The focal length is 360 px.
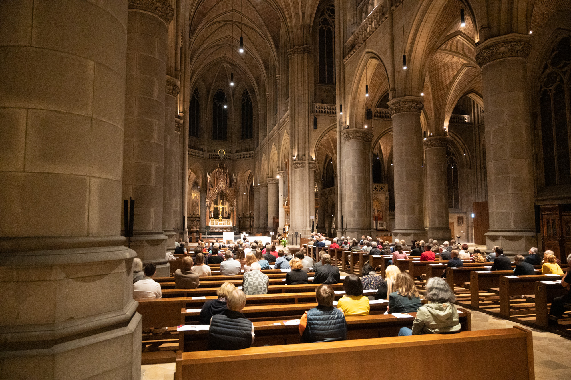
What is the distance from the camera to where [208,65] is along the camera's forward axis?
137 ft

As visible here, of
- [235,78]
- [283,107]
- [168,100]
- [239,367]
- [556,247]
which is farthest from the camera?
[235,78]

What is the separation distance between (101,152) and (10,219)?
2.64 feet

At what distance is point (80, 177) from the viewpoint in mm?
2844

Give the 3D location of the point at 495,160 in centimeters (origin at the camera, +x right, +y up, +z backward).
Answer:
(566, 79, -977)

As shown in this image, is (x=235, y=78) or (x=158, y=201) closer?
(x=158, y=201)

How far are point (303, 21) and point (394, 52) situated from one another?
13.8 metres

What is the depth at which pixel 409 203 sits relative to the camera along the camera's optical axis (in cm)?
1472

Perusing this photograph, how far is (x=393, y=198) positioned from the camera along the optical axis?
3319 centimetres

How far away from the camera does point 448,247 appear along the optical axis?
11906 millimetres

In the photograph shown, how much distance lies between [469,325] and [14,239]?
4181 millimetres

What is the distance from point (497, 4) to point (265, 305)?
10.0 m

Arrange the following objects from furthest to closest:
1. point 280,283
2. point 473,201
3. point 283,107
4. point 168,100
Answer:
1. point 283,107
2. point 473,201
3. point 168,100
4. point 280,283

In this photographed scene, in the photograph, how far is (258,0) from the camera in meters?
32.2

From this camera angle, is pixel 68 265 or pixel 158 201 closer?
pixel 68 265

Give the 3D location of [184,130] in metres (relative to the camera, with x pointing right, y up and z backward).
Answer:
(-5.18, 3.08, -18.58)

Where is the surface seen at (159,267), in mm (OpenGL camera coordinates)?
(-2674, -1635, -7672)

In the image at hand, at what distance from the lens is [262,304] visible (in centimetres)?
521

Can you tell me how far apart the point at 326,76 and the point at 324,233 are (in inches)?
629

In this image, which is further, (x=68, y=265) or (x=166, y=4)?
(x=166, y=4)

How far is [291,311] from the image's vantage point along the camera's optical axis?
15.0 feet

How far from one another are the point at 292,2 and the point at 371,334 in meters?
27.9

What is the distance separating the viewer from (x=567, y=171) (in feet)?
47.1
